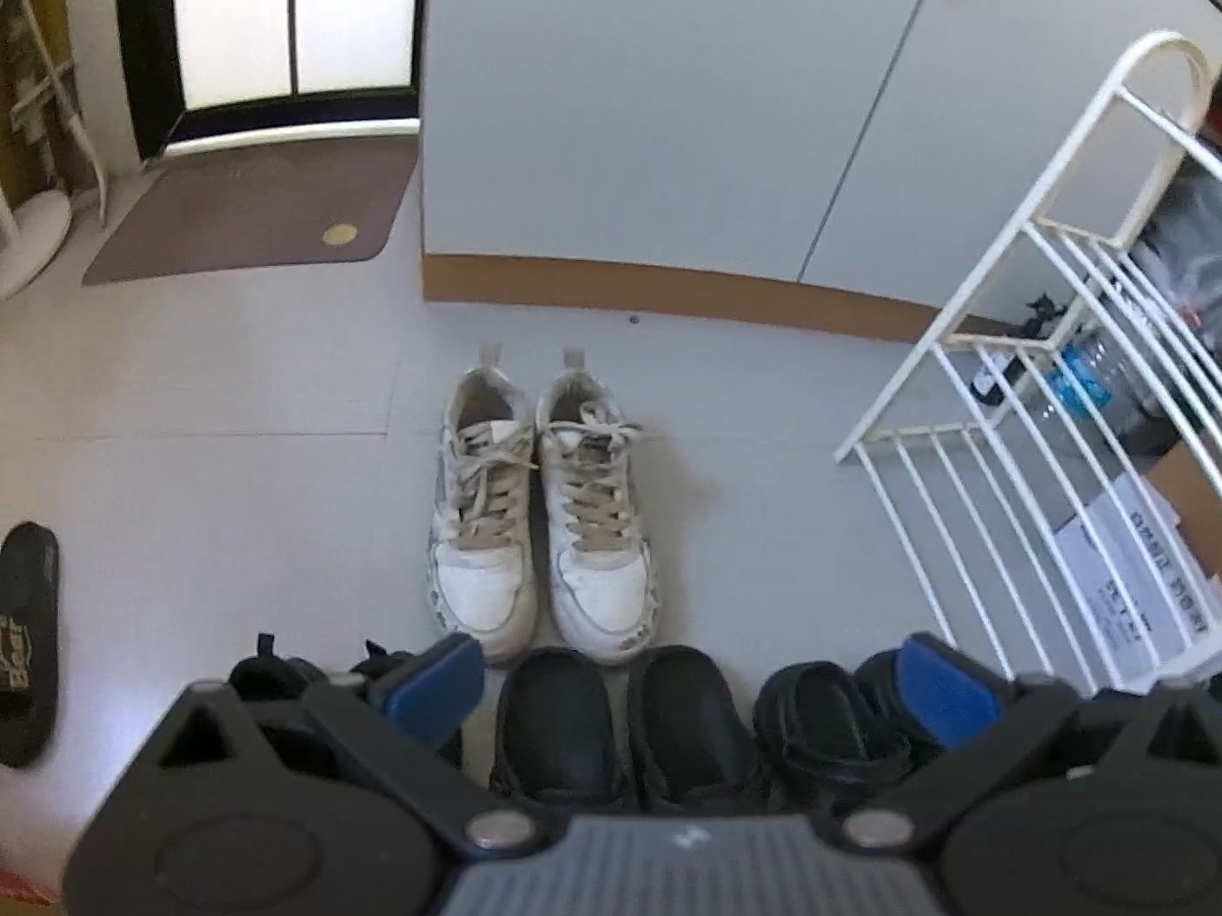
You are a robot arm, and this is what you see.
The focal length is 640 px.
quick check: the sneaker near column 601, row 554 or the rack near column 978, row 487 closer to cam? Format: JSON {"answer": "sneaker"}
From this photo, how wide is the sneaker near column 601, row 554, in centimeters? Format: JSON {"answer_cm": 8.4}
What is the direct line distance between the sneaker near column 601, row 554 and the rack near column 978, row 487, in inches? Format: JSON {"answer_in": 21.2}
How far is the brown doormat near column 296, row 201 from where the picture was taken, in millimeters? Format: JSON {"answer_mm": 847}
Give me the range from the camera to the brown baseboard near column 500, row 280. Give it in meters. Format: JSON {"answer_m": 0.769}
